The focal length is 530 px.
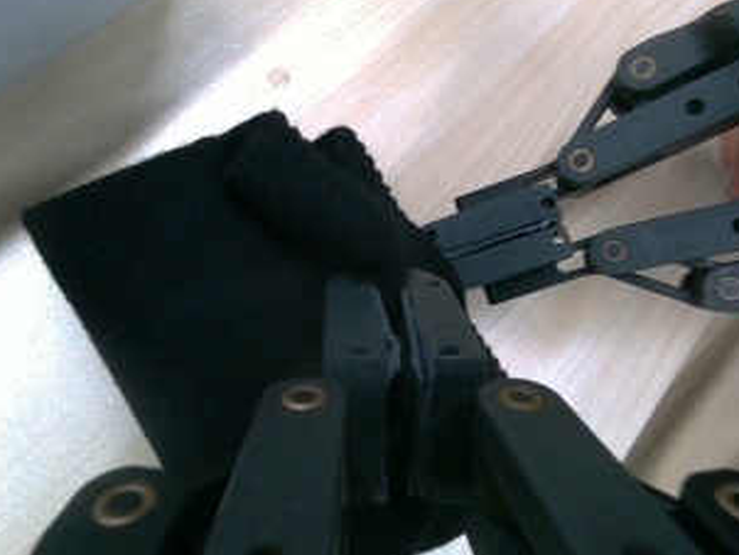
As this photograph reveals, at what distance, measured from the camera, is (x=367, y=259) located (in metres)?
0.09

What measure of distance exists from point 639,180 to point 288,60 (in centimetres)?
12.4

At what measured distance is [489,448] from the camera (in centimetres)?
6.8

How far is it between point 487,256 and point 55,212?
89mm

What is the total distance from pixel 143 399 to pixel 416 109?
0.12 m

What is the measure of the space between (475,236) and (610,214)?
8.1cm

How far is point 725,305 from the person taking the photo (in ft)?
0.37

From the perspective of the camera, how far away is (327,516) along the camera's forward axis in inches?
2.03

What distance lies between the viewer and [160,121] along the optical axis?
0.13 m

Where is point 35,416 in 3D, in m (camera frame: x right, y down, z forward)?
(-0.074, 0.031, 0.113)

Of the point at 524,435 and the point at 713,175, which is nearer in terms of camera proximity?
the point at 524,435

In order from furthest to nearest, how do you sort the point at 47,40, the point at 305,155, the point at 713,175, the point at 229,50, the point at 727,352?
the point at 727,352 > the point at 713,175 > the point at 229,50 > the point at 47,40 > the point at 305,155

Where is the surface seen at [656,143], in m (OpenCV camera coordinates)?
(0.060, -0.028, 0.116)

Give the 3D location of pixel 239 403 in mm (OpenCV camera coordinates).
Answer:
(-21, 21, 85)

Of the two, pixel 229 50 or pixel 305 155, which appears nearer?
pixel 305 155

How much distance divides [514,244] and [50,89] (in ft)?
0.38

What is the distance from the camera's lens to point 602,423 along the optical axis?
0.542ft

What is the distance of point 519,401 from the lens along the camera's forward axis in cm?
7.2

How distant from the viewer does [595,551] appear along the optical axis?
48mm

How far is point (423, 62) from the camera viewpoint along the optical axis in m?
0.17

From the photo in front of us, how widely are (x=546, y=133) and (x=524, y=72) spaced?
0.02m

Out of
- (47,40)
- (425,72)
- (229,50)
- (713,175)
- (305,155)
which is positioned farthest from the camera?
(713,175)
